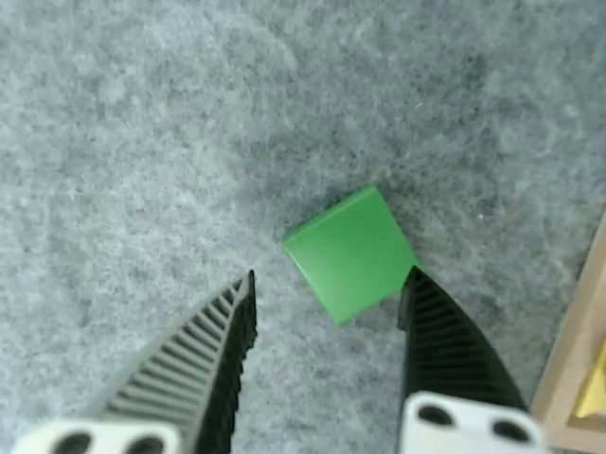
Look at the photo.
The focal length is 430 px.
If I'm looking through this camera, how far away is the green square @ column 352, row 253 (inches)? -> 5.5 inches
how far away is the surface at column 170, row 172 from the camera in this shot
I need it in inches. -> 5.5 inches
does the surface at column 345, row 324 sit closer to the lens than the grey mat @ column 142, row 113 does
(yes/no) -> no
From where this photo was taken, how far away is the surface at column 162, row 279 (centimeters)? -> 15.0 centimeters
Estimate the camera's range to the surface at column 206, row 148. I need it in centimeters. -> 13.9 centimeters
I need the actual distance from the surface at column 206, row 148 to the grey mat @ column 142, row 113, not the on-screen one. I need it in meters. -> 0.022 meters
